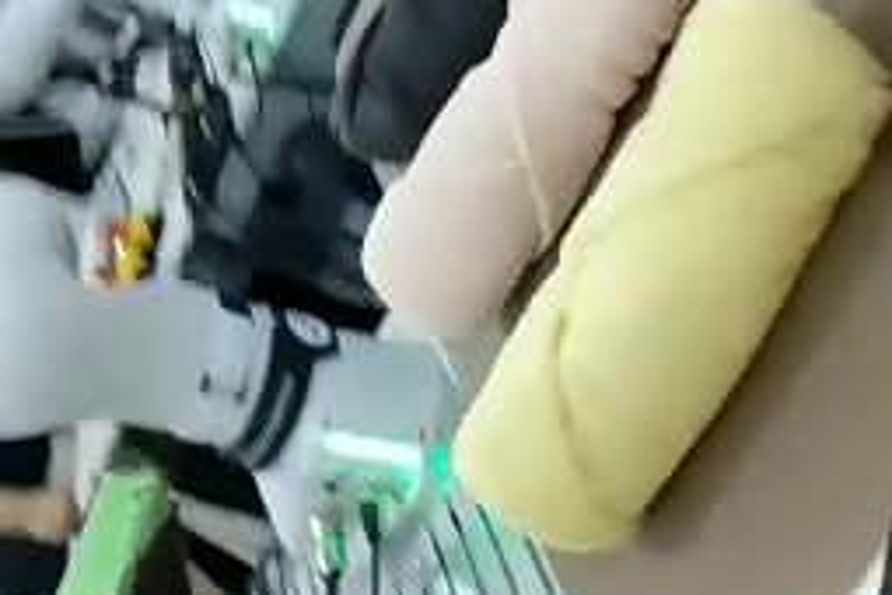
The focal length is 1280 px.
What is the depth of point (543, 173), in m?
0.58
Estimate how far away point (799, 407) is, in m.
0.43
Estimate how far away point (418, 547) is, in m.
0.94
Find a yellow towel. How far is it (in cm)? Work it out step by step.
Pixel: (687, 246)
Edge pixels: (526, 533), (820, 12)
Apparent size = sqrt((820 - 526)^2 + (533 - 12)^2) = 598 px
Actual size: about 21.6 cm
Depth = focal length * actual size / apparent size = 1280 * 21.6 / 598 = 46.2 cm
